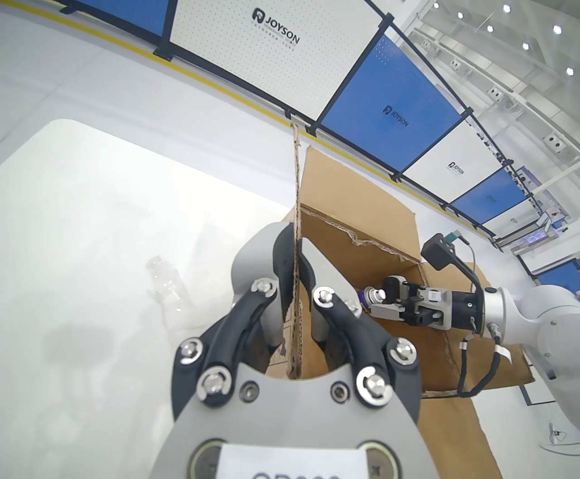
Operator: The point at (448, 179) closer than 7000 millimeters to the lens? Reply YES or NO.
Robot: YES.
Operator: Which one is deeper in the image, the point at (485, 412) or the point at (140, 217)?
Robot: The point at (485, 412).
Operator: Tell me the distance from the camera to the point at (89, 152). In mm, please.
Robot: 352 millimeters.
